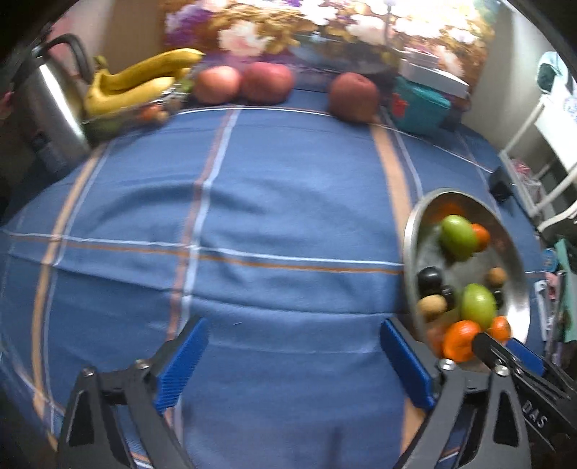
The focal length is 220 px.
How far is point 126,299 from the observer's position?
0.15m

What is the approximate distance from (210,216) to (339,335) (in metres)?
0.15

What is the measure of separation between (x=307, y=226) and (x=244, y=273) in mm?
68

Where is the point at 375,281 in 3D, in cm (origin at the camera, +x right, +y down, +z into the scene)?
(7.1, 2.4, 17.8)

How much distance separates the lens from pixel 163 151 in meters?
0.22

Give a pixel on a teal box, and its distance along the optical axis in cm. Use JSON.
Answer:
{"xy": [420, 108], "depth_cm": 23.4}

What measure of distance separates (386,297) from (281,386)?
11.2 cm

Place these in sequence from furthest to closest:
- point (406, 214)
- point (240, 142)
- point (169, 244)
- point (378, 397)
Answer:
point (240, 142), point (406, 214), point (169, 244), point (378, 397)

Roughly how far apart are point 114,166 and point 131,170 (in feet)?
0.14

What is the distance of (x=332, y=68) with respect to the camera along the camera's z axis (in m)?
0.26

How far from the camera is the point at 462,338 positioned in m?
0.14

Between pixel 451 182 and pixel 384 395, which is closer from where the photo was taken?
pixel 384 395

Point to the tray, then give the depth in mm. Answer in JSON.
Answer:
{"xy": [411, 231], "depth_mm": 167}

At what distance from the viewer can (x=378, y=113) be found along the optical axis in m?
0.29

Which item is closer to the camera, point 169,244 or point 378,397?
point 378,397

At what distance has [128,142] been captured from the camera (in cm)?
22.4

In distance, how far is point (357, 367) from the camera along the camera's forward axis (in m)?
0.15

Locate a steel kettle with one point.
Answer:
[46, 108]

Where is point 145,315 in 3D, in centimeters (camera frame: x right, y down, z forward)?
(-12.2, 5.1, 15.0)

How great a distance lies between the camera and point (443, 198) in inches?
7.73
